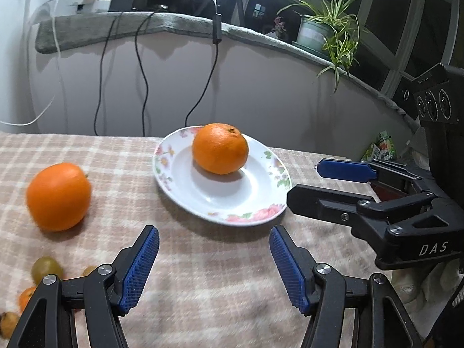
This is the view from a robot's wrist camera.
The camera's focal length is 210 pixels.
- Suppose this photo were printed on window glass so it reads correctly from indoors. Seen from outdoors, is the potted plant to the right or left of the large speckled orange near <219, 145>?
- left
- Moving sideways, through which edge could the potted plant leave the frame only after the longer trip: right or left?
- left
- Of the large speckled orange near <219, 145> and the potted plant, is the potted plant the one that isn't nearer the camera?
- yes
